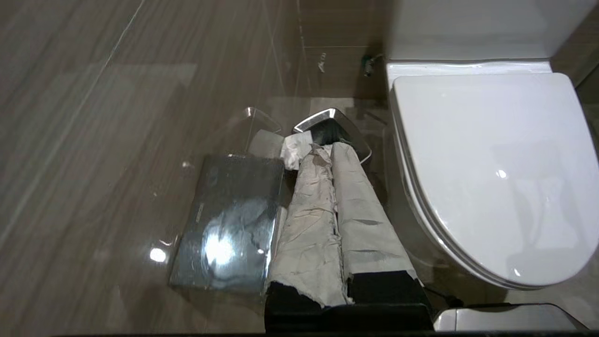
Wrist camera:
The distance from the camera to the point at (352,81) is 1.280 m.
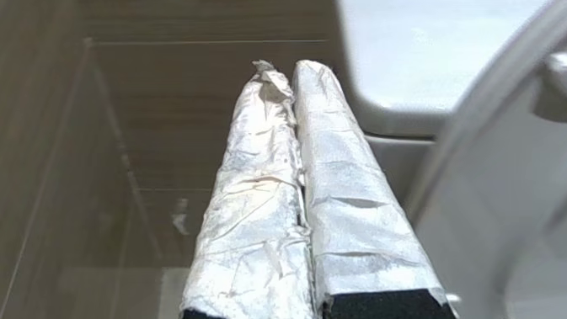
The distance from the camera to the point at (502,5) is 0.437 m.
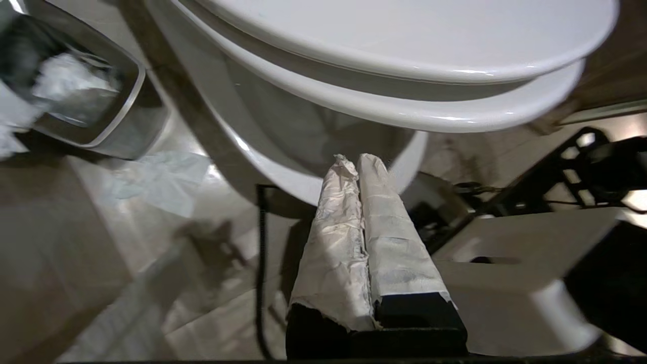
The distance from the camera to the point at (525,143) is 1.095 m.
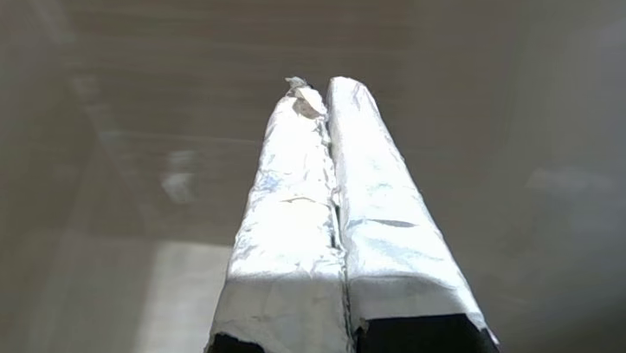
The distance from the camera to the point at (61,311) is 0.566 m.
